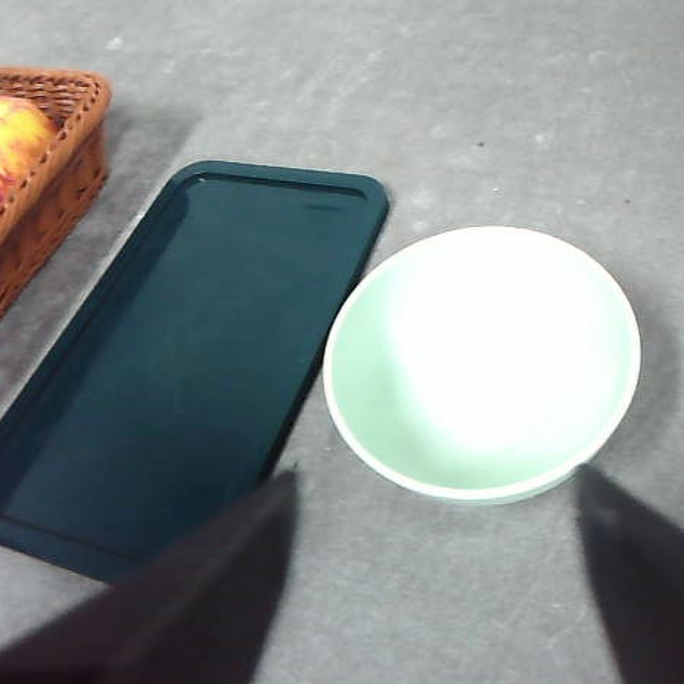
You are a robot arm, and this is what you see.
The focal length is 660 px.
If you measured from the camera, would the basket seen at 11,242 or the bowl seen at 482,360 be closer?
Measured from the camera, the closer of the basket seen at 11,242 and the bowl seen at 482,360 is the bowl.
